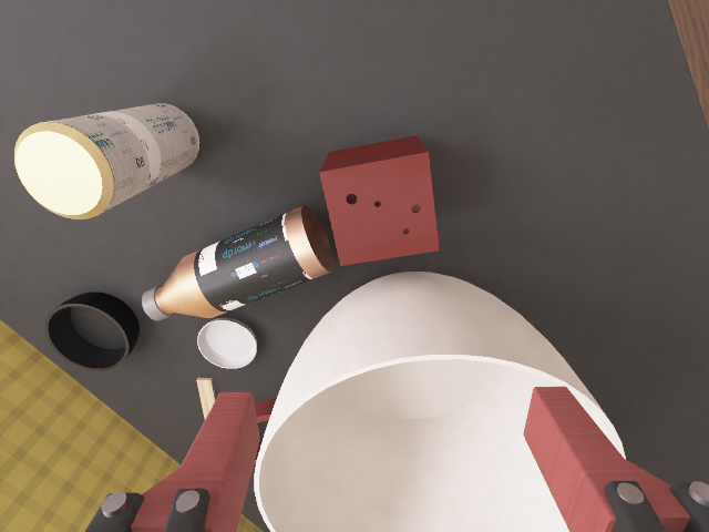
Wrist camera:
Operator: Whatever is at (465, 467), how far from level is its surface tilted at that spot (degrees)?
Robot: 77
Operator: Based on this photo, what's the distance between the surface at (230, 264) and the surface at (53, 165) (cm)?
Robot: 13.6
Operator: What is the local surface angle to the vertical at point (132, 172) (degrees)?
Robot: 0
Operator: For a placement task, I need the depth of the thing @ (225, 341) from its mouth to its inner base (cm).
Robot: 1.0
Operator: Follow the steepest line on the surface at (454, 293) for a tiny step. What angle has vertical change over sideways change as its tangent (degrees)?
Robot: 81
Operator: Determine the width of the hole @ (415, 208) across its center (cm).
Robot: 0.6
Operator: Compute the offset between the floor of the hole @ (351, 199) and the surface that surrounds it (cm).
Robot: 1.0
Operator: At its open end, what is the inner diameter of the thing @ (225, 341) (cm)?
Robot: 5.8
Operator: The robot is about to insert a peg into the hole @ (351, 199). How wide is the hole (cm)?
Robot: 0.8
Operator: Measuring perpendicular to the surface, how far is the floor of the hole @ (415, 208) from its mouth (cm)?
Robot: 0.3
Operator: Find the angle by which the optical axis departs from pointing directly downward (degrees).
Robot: 26
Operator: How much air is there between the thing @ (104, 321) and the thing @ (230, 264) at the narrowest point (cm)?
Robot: 4.5
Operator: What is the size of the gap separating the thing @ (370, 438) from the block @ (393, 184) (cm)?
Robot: 2.5
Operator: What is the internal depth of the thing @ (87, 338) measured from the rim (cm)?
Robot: 2.7
